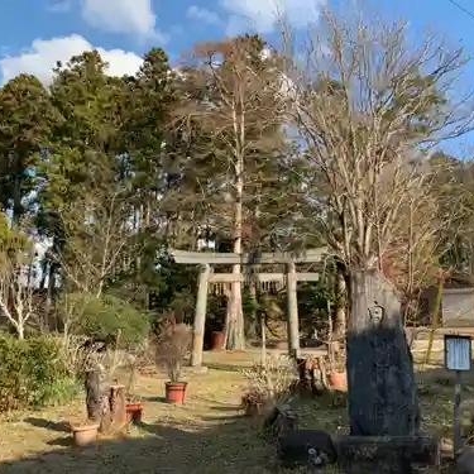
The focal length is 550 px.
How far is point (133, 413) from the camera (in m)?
6.57
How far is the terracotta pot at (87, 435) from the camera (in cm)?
565.2
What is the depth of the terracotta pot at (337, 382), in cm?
814.5
